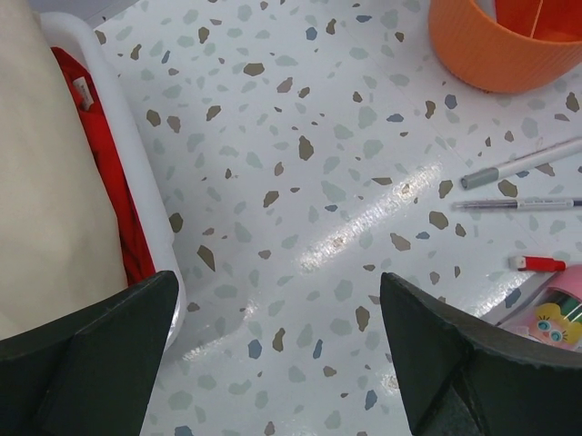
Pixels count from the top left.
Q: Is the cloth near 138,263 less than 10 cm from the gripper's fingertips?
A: No.
